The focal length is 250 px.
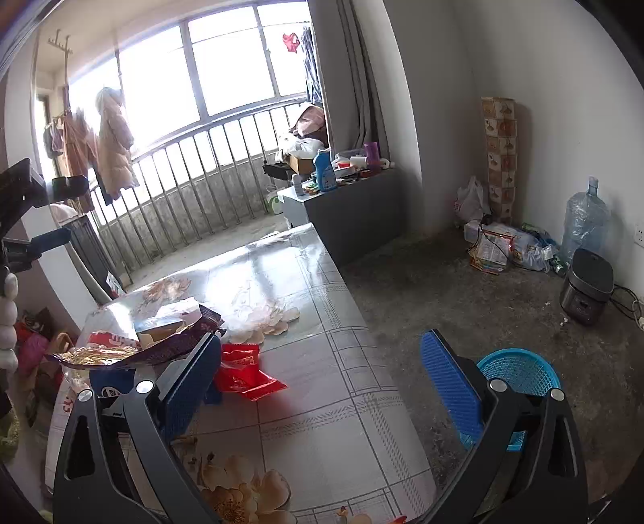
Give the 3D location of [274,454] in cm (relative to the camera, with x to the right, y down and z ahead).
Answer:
(-4.2, 17.7, 18.1)

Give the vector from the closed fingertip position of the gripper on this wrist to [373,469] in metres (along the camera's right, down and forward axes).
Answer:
(0.044, 0.135, 0.024)

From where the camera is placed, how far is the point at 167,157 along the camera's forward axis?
1.843 metres

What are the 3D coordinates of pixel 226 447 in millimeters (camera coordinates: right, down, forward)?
(-96, 187, 192)

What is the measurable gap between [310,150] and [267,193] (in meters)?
1.021

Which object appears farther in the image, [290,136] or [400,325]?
[290,136]

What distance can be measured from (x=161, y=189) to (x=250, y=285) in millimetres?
2217

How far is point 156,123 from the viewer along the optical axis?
1760 millimetres

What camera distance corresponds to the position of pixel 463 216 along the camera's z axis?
125.1cm

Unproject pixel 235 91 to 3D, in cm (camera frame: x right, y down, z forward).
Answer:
(-85.8, -177.2, 195.1)

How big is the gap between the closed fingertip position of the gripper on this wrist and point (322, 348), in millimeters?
170

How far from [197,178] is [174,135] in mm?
522

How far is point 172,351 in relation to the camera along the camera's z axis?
18.4 cm

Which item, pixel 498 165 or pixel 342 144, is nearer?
pixel 498 165

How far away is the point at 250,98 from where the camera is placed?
2.044 meters

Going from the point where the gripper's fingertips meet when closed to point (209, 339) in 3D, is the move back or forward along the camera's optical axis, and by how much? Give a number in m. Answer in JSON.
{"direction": "back", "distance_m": 0.026}

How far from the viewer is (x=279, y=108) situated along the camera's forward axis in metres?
2.032

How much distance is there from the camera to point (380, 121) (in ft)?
4.222

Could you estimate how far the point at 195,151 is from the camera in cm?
194.1

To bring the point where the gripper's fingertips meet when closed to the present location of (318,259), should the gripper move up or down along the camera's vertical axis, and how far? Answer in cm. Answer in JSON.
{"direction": "up", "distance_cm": 4.9}

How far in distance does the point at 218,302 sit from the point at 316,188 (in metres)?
0.869

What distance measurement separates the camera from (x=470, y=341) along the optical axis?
727 millimetres

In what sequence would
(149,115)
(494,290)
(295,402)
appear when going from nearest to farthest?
(295,402) → (494,290) → (149,115)

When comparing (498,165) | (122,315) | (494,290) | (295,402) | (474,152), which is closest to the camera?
(295,402)

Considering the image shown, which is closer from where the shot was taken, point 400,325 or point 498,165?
point 400,325

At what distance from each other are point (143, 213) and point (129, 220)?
0.189 metres

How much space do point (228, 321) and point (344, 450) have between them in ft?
0.881
